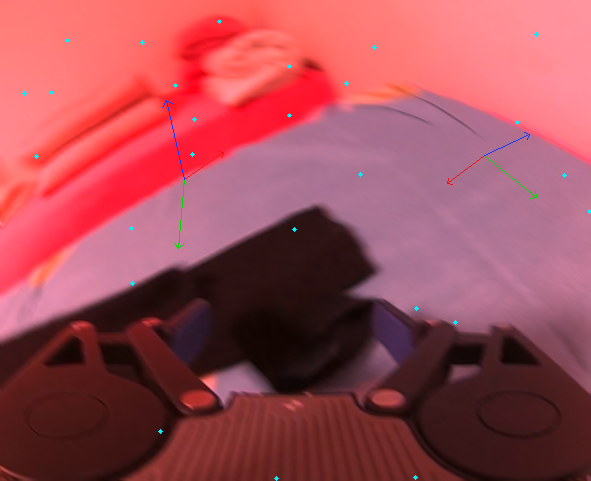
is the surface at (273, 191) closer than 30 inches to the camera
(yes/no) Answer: Yes
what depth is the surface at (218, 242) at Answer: Roughly 12 inches.
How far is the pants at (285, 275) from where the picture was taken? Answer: Close to 10 inches.
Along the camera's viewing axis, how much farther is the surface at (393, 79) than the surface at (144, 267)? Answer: The surface at (393, 79) is 13 inches farther back.
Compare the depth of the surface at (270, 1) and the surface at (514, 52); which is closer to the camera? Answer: The surface at (514, 52) is closest.
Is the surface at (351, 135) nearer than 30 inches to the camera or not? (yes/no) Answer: Yes
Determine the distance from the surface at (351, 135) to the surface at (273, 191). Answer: About 5 inches, straight-line.
